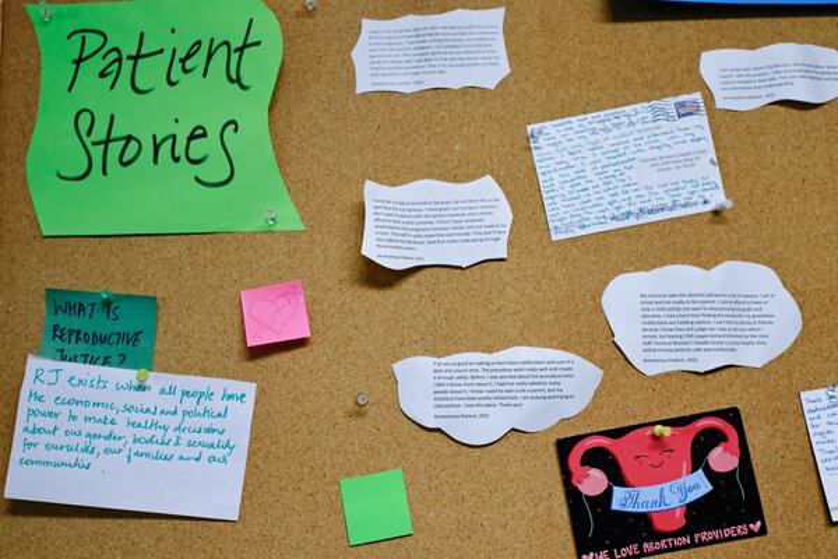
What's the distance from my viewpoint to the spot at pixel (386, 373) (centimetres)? about 91.6 centimeters
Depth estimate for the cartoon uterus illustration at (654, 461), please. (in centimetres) about 91.8 centimeters
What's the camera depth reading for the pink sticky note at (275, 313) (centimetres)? about 91.5 centimeters
